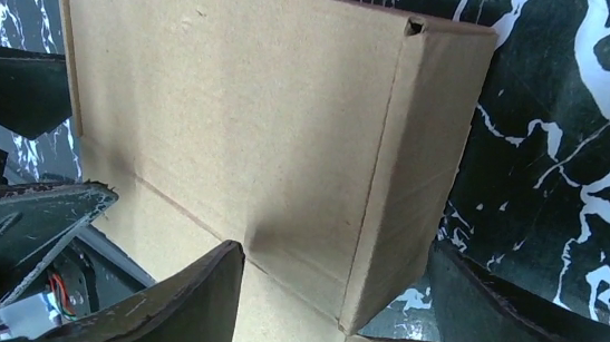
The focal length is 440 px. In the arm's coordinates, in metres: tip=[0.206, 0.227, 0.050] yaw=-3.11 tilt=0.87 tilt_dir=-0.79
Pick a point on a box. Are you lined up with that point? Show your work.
Box: at (279, 119)
Going straight down, the gripper lands at: (337, 253)
Gap right in the picture: about -0.008 m
Gap up in the picture: about 0.046 m
Picture right, in the arm's axes = (cos(yaw), sin(yaw)) = (cos(-3.11), sin(-3.11)) = (-1.000, -0.032)
Picture up, in the arm's axes = (-sin(yaw), cos(yaw)) = (0.032, -1.000)
Move = gap right * picture right + gap up * picture up = -0.008 * (-1.000, -0.032) + 0.046 * (0.032, -1.000) = (0.009, -0.046) m
New position = tip + move = (0.206, 0.227) + (0.009, -0.046) = (0.215, 0.181) m
Distance to move = sqrt(0.009^2 + (-0.046)^2) = 0.047 m
Lined up (within 0.02 m)? 0.047 >= 0.02, so no
